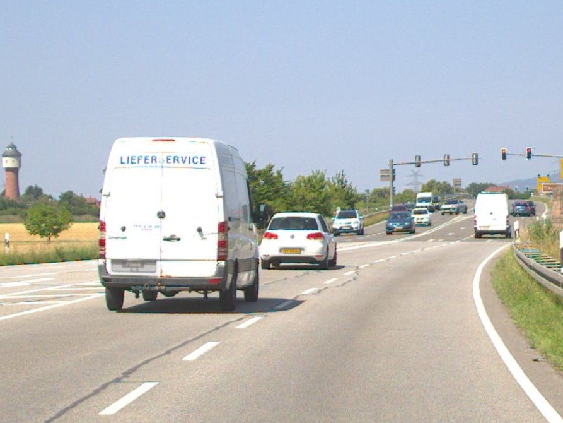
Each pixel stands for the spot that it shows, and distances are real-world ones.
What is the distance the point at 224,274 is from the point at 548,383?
12428 millimetres

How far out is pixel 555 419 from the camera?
52.9ft

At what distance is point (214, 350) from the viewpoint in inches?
930

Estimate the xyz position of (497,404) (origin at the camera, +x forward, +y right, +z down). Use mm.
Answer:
(17450, 1754, 1554)

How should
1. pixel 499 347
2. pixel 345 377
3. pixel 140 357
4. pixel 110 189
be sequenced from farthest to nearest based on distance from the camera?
1. pixel 110 189
2. pixel 499 347
3. pixel 140 357
4. pixel 345 377

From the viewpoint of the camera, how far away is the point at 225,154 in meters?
31.4

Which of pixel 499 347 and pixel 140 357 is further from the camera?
pixel 499 347

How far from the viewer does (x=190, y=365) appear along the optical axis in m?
21.6

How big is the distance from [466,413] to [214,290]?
15.8 meters

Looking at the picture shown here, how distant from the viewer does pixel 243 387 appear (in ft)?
62.5

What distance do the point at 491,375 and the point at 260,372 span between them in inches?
86.3

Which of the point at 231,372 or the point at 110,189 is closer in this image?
the point at 231,372

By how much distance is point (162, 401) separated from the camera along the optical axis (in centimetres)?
1772

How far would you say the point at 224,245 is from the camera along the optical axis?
31333mm

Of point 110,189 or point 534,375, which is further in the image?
point 110,189

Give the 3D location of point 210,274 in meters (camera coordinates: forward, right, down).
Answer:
(31.35, -1.03, 0.90)

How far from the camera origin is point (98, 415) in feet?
54.1

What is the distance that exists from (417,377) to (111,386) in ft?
9.59

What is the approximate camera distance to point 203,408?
55.8 ft

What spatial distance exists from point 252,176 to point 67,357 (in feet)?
37.1

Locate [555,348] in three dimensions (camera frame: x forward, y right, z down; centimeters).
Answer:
(2407, 307, 152)

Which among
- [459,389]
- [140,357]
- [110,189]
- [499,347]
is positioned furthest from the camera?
[110,189]

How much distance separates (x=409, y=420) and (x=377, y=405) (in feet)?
3.94
